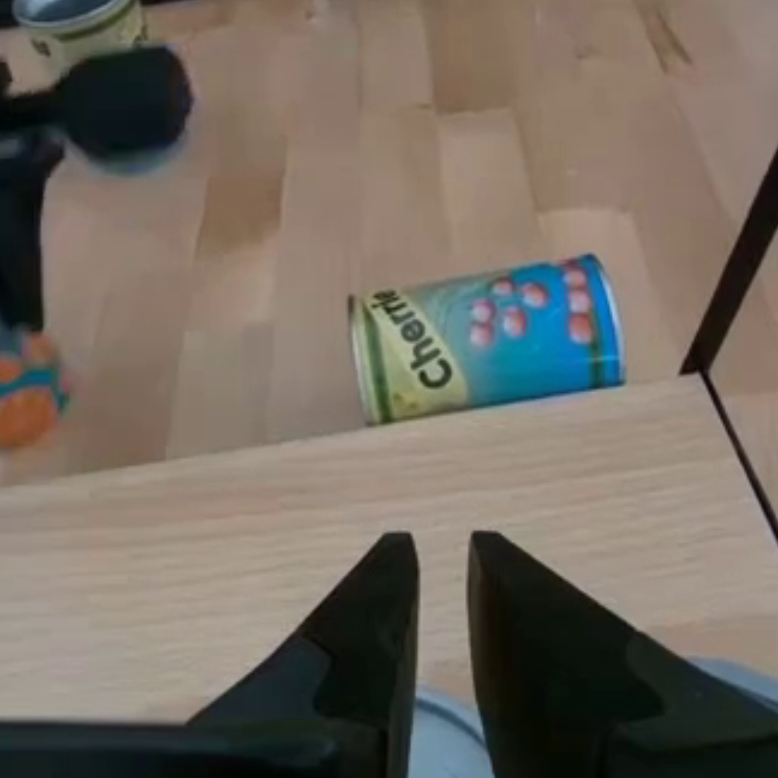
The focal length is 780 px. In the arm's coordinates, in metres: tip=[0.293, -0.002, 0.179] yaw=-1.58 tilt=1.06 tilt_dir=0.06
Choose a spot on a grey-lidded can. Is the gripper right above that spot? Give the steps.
Grey-lidded can: at (82, 20)
Going straight down, the gripper lands at: (458, 755)
Error right in the image ≈ -0.169 m
Error up in the image ≈ 0.377 m
Image right, in the arm's axes = (cos(yaw), sin(yaw)) = (cos(-1.58), sin(-1.58)) = (-0.009, -1.000)
Image up, in the arm's axes = (-sin(yaw), cos(yaw)) = (1.000, -0.009)
Move = error right * image right + error up * image up = -0.169 * (-0.009, -1.000) + 0.377 * (1.000, -0.009) = (0.379, 0.166) m
Goal = tip + move = (0.293, -0.002) + (0.379, 0.166) = (0.672, 0.164) m
Distance to move = sqrt(0.379^2 + 0.166^2) = 0.414 m
Lined up (within 0.02 m)? 0.414 >= 0.02, so no
